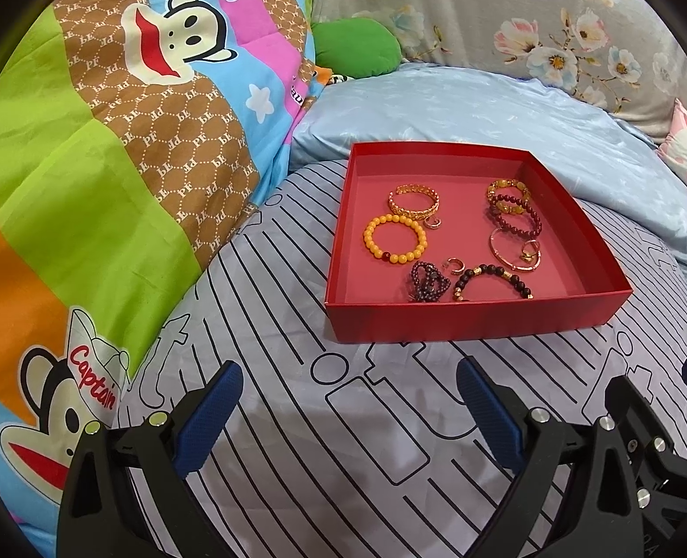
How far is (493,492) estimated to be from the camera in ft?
0.352

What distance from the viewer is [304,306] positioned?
217mm

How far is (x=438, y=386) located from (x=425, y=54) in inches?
44.36

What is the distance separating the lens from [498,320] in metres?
0.153

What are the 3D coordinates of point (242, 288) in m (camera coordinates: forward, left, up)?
(0.238, 0.093, -0.009)

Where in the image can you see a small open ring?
[454,264]

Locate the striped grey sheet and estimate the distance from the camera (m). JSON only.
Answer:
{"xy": [276, 458], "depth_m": 0.142}

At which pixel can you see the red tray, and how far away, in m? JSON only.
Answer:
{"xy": [471, 324], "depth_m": 0.158}

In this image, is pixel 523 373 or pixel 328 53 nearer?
pixel 523 373

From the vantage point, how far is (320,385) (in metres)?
0.173

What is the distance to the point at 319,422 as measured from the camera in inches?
6.16

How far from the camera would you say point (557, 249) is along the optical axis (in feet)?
0.716

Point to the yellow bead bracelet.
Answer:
(395, 238)

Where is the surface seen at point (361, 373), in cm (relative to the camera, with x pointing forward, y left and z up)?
(17.5, -1.2, -6.3)

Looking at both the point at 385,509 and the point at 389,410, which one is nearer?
the point at 385,509

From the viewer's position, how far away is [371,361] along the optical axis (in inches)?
7.08

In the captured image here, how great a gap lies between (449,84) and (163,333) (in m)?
0.851

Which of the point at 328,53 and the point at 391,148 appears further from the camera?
the point at 328,53

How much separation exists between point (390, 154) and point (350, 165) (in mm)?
70

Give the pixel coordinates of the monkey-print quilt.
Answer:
(104, 193)

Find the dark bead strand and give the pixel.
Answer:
(427, 282)

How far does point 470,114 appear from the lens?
1.309ft

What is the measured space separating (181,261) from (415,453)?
260mm
